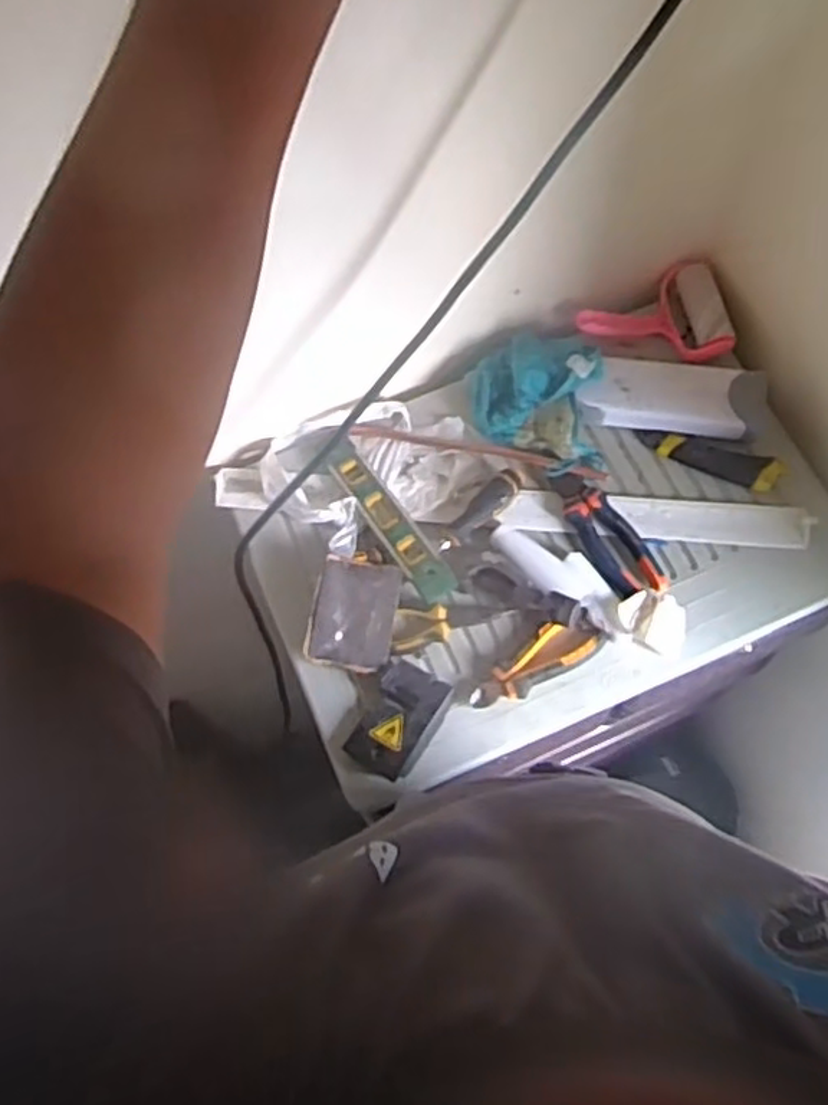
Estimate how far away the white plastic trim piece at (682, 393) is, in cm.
94.3
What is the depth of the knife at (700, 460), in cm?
95.6
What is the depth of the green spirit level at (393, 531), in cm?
94.0
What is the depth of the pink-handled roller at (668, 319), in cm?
99.2
